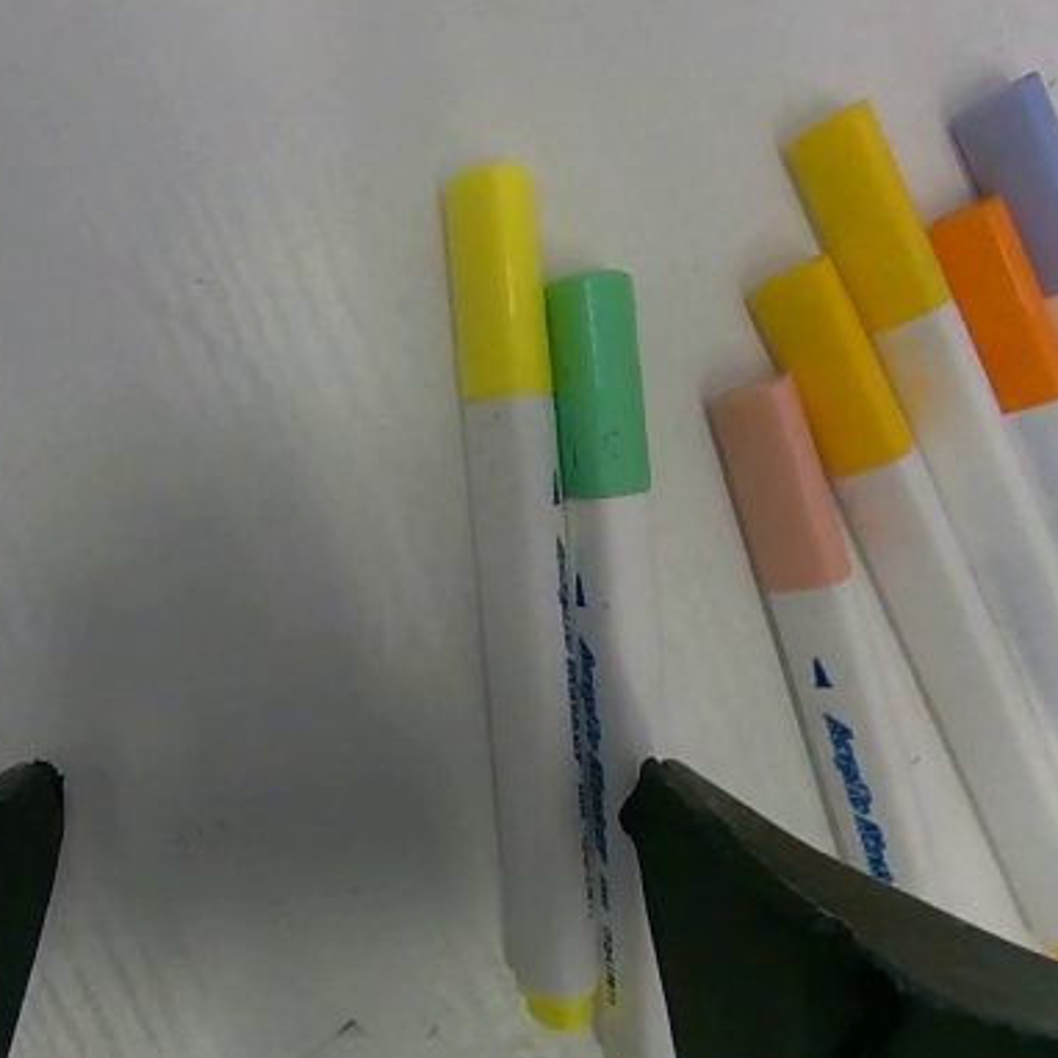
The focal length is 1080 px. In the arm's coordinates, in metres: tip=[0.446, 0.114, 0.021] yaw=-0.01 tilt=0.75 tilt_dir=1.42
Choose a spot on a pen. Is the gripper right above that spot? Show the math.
Pen: at (491, 200)
Spot straight below the gripper: (352, 777)
Offset right in the image ≈ 0.017 m
Offset up in the image ≈ 0.080 m
Image right, in the arm's axes = (cos(yaw), sin(yaw)) = (cos(-0.01), sin(-0.01)) = (1.000, -0.010)
Image up, in the arm's axes = (-sin(yaw), cos(yaw)) = (0.010, 1.000)
Move = offset right × image right + offset up × image up = 0.017 × (1.000, -0.010) + 0.080 × (0.010, 1.000) = (0.018, 0.080) m
Goal = tip + move = (0.446, 0.114) + (0.018, 0.080) = (0.464, 0.194) m
Length of the move = √(0.018² + 0.080²) = 0.082 m
Lined up (within 0.02 m)? 0.082 ≥ 0.02, so no
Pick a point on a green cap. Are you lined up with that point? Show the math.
Green cap: at (602, 422)
Spot straight below the gripper: (352, 777)
Offset right in the image ≈ 0.033 m
Offset up in the image ≈ 0.051 m
Image right, in the arm's axes = (cos(yaw), sin(yaw)) = (cos(-0.01), sin(-0.01)) = (1.000, -0.010)
Image up, in the arm's axes = (-sin(yaw), cos(yaw)) = (0.010, 1.000)
Move = offset right × image right + offset up × image up = 0.033 × (1.000, -0.010) + 0.051 × (0.010, 1.000) = (0.034, 0.051) m
Goal = tip + move = (0.446, 0.114) + (0.034, 0.051) = (0.480, 0.165) m
Length of the move = √(0.034² + 0.051²) = 0.061 m
Lined up (within 0.02 m)? 0.061 ≥ 0.02, so no
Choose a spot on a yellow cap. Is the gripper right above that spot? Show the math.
Yellow cap: at (840, 164)
Spot straight below the gripper: (352, 777)
Offset right in the image ≈ 0.068 m
Offset up in the image ≈ 0.089 m
Image right, in the arm's axes = (cos(yaw), sin(yaw)) = (cos(-0.01), sin(-0.01)) = (1.000, -0.010)
Image up, in the arm's axes = (-sin(yaw), cos(yaw)) = (0.010, 1.000)
Move = offset right × image right + offset up × image up = 0.068 × (1.000, -0.010) + 0.089 × (0.010, 1.000) = (0.069, 0.088) m
Goal = tip + move = (0.446, 0.114) + (0.069, 0.088) = (0.515, 0.202) m
Length of the move = √(0.069² + 0.088²) = 0.112 m
Lined up (within 0.02 m)? 0.112 ≥ 0.02, so no
